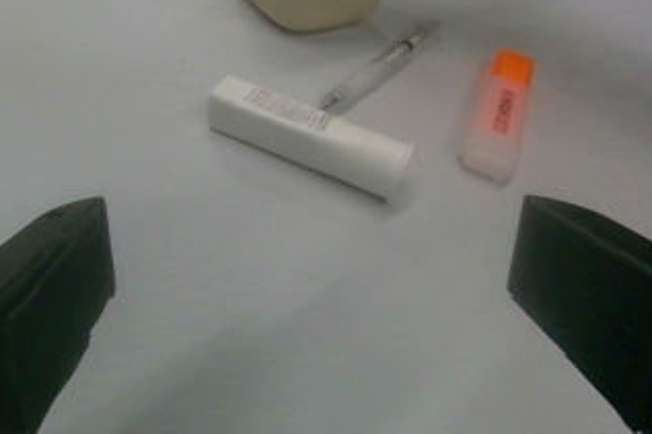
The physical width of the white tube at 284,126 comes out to 0.9in.
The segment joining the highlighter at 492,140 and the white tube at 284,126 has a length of 4.0in.
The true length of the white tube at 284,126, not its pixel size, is 3.4in.
